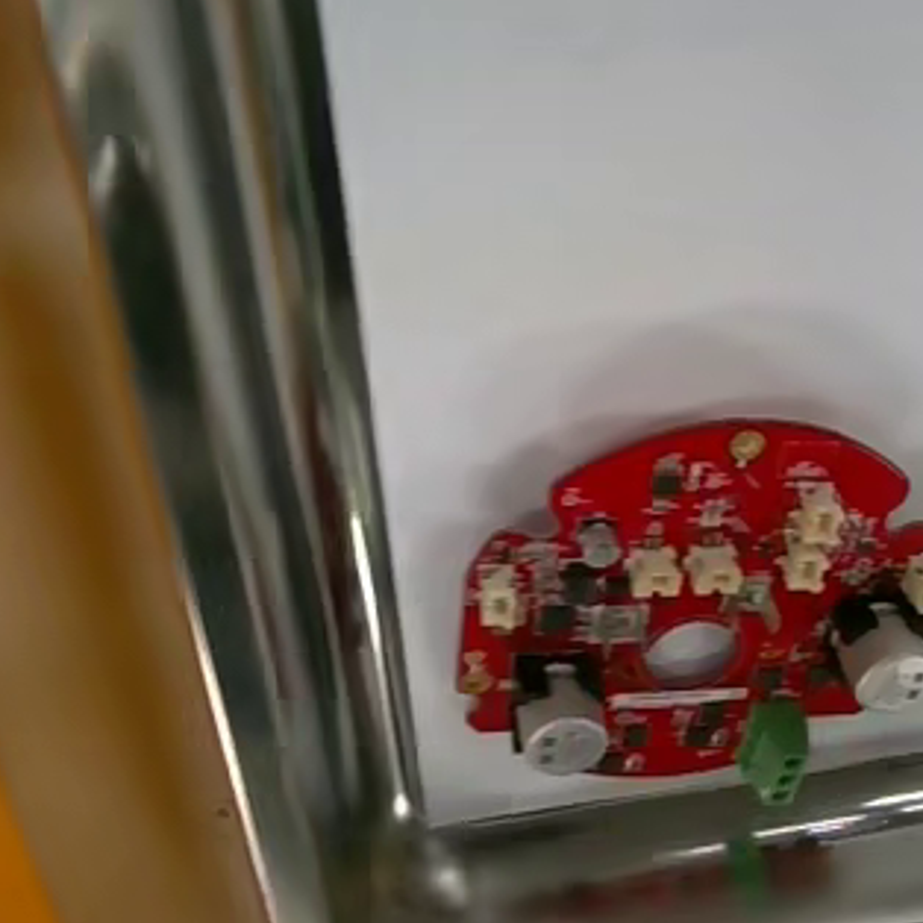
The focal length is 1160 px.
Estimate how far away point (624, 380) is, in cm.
20.3
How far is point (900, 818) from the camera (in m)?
0.254
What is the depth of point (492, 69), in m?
0.175
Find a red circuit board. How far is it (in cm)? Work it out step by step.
Location: (730, 515)
Edges: (466, 694), (889, 517)
Size in the image = sqrt((889 - 466)^2 + (694 - 517)^2) = 459 px
True size: about 8.5 cm
Distance from the camera = focal length * true size / size in the image = 1160 * 8.5 / 459 = 21.5 cm
